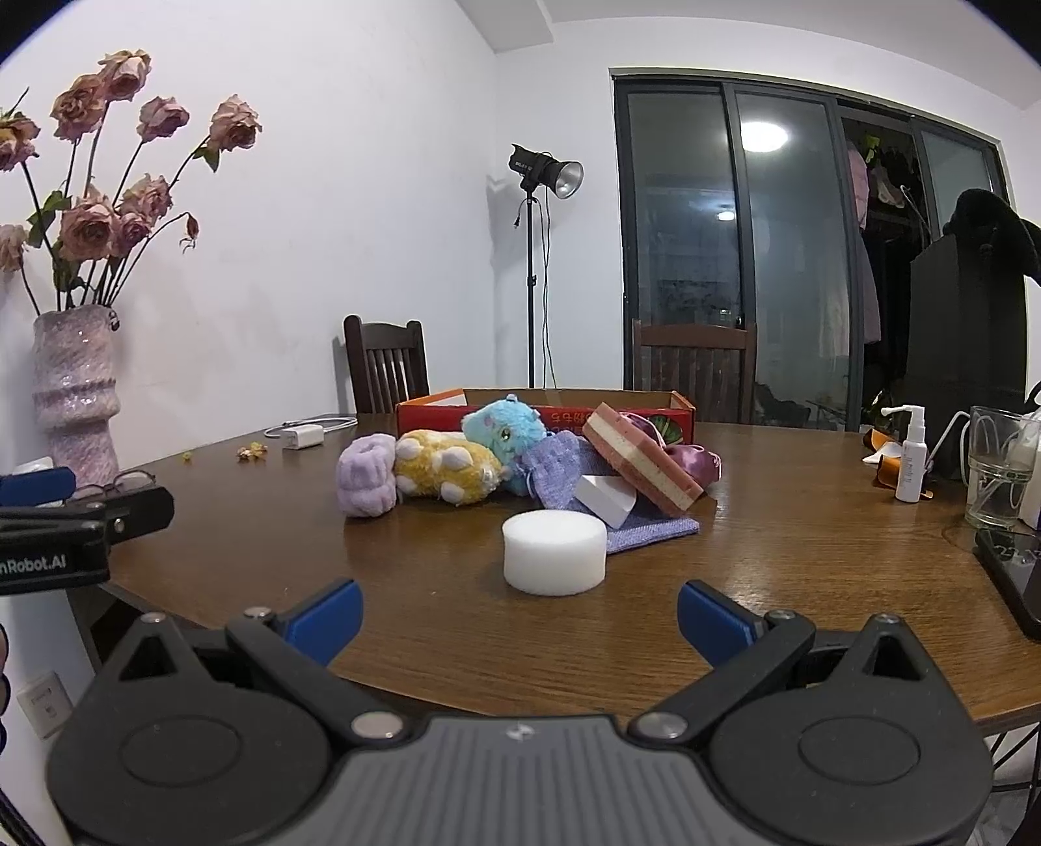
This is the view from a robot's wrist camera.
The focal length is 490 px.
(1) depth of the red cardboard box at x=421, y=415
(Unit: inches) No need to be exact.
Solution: 21 in.
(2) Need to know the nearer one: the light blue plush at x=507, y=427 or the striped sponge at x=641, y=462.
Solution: The striped sponge.
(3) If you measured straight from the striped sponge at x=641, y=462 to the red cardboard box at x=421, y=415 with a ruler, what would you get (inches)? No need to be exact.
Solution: 11 in.
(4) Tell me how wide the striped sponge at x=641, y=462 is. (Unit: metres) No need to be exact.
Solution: 0.03 m.
